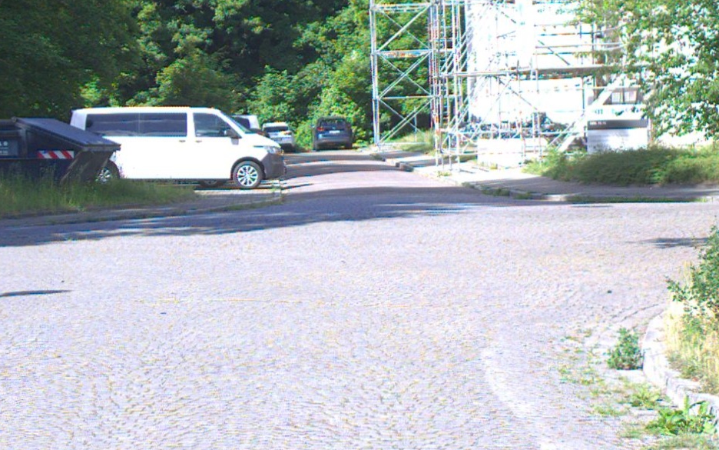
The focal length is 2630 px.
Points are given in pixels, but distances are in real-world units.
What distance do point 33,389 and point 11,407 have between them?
923 mm

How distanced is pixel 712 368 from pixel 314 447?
310 cm

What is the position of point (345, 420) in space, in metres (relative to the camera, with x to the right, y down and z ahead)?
(-0.08, 1.03, 14.05)

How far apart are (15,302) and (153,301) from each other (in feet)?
4.43

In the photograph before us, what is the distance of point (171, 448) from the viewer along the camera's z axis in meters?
13.0

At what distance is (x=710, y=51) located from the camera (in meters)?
50.9

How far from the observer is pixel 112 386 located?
16.0m

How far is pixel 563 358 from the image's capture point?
1720 cm

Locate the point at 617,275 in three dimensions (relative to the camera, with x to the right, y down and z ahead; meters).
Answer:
(2.45, 0.47, 25.15)

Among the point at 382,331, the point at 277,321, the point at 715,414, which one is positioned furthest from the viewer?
the point at 277,321

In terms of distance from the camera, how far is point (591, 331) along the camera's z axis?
62.3 feet

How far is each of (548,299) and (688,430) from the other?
28.8 feet

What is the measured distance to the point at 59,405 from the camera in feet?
49.4

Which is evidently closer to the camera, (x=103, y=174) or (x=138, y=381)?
(x=138, y=381)

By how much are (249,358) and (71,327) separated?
3.41 metres

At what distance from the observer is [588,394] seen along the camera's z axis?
49.8ft

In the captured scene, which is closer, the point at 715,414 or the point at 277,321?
the point at 715,414

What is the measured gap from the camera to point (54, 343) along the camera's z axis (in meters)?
19.1

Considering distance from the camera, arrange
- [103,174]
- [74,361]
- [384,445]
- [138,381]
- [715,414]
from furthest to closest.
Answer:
[103,174], [74,361], [138,381], [715,414], [384,445]

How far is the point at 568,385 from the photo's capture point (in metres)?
15.7

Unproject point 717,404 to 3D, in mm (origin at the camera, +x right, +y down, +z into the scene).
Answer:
(1907, 945, 14117)

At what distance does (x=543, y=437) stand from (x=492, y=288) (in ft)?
33.1

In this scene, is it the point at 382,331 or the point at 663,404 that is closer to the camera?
the point at 663,404
